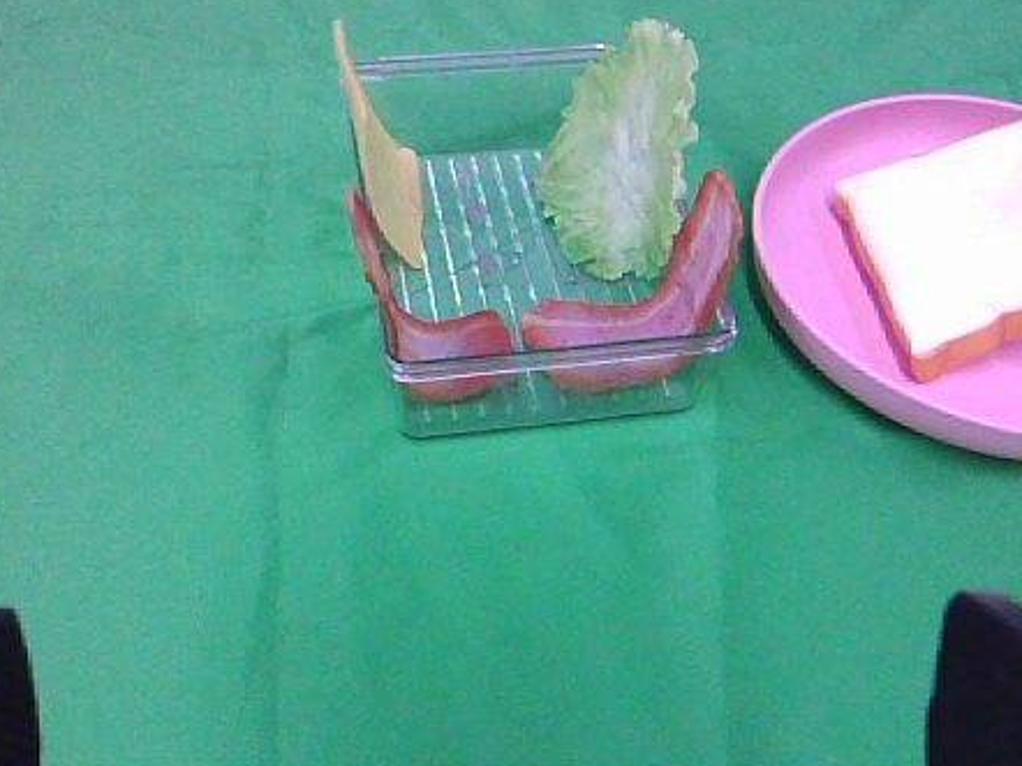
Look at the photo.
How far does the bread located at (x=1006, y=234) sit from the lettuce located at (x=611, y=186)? 17.2 centimeters.
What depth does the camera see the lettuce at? 49.6 centimeters.
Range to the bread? 49.6 centimeters.
